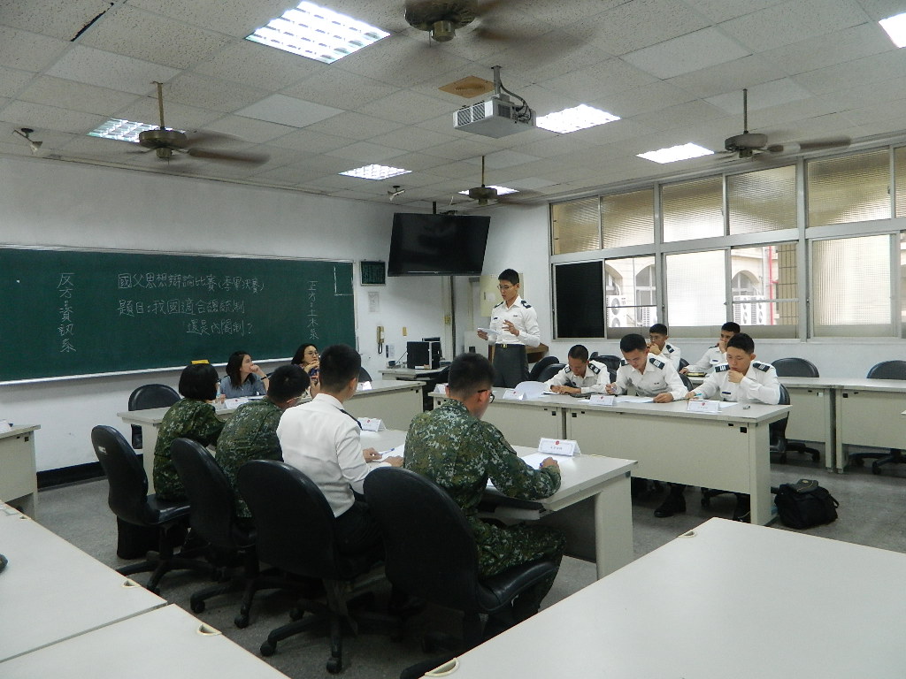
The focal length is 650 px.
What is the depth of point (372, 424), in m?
4.16
